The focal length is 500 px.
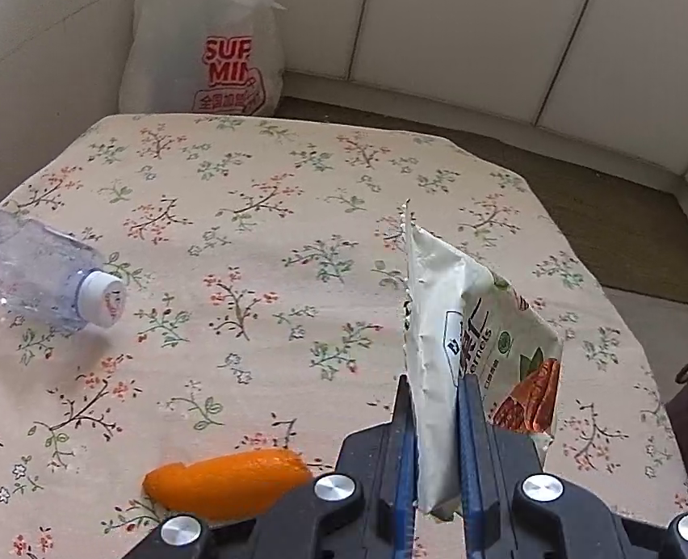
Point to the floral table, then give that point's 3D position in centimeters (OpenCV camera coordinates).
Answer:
(255, 254), at (-6.6, -1.8, 36.4)

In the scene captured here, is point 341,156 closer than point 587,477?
No

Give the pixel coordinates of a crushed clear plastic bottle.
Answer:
[29, 270]

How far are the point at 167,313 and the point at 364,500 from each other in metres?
0.271

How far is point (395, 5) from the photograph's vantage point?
0.826m

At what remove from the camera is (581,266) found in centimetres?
40.6

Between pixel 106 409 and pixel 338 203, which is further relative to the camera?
pixel 338 203

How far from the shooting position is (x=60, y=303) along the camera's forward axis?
270mm

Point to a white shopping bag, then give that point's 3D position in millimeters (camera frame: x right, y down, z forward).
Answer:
(203,11), at (-241, -415, 688)

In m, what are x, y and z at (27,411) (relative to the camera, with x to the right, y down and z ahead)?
(-0.197, 0.079, 0.252)

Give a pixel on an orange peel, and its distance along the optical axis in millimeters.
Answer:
(227, 484), 230 millimeters

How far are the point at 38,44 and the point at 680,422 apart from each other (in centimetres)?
83.7

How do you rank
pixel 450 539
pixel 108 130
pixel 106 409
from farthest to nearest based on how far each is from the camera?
1. pixel 108 130
2. pixel 106 409
3. pixel 450 539

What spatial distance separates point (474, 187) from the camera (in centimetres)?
46.4

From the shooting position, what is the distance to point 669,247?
0.885m

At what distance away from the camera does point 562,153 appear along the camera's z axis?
1006 millimetres

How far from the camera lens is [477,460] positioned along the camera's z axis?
0.275ft

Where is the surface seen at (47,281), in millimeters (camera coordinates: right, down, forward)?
(-188, 2, 272)

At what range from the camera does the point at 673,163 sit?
948mm

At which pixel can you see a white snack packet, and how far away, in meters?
(481, 350), 0.147 meters

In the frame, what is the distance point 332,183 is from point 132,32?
0.607 m

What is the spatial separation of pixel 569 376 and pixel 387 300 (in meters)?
0.142
